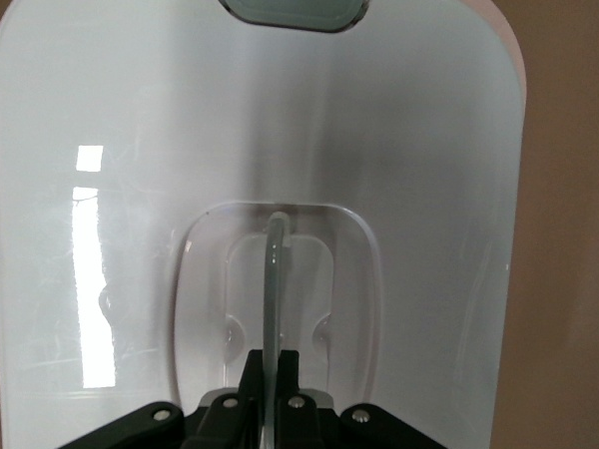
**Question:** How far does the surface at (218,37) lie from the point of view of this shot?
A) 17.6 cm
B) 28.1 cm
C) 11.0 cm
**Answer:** A) 17.6 cm

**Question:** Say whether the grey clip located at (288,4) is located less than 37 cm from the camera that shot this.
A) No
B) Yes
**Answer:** B) Yes

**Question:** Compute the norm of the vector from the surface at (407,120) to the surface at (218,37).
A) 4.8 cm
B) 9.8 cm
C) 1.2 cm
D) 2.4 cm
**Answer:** B) 9.8 cm

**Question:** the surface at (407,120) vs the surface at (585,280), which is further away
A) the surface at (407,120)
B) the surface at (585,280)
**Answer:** B) the surface at (585,280)

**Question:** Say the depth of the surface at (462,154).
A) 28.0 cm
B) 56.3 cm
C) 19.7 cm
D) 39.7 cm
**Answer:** C) 19.7 cm

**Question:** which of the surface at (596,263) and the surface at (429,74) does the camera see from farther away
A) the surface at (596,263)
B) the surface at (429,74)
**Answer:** A) the surface at (596,263)

